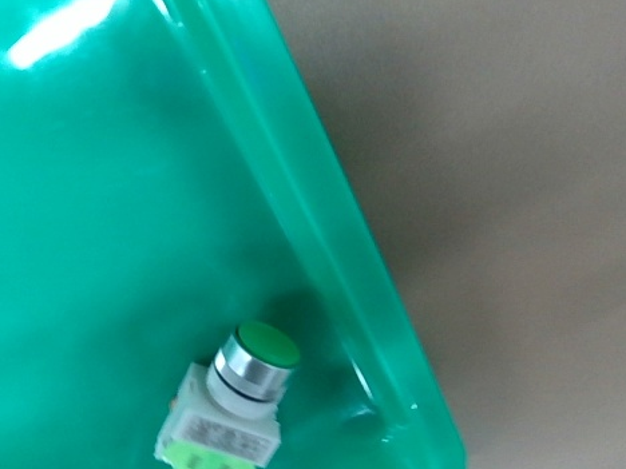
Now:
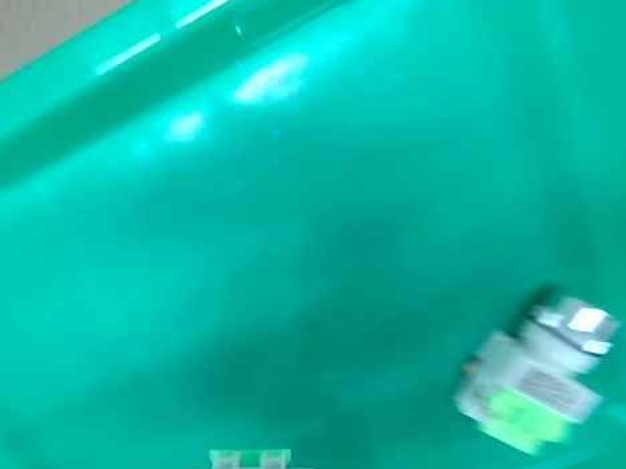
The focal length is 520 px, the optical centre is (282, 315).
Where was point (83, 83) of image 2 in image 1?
out of view
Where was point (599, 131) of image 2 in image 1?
[252, 157]
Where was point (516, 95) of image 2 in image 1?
[150, 119]
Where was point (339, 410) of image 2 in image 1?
[49, 449]
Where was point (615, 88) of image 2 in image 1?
[243, 114]
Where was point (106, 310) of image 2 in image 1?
out of view
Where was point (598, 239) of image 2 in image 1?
[283, 268]
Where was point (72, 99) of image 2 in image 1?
out of view
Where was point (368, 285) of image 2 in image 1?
[40, 327]
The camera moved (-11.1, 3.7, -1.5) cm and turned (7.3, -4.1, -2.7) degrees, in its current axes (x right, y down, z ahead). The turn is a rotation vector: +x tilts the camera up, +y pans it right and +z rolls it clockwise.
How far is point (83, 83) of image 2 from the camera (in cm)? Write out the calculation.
Match in image 1: out of view, so can't triangulate
Depth ≈ 15.9 cm
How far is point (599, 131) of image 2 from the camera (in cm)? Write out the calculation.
Match in image 1: (252, 157)
Lens distortion: small
Corrected for the turn = (252, 157) rotated by (-7.3, 4.1, 2.7) degrees = (295, 227)
Shift in x = 295 − 599 = -304 px
Pixels from centre = 295 − 282 = 13 px
Depth = (focal length × move right − pixels from centre × move ahead) / shift = (520 × (-11.1) − 13 × (-1.5)) / (-304) = (-5772 − (-19.5)) / (-304) = -5752.5 / (-304) = 18.9 cm
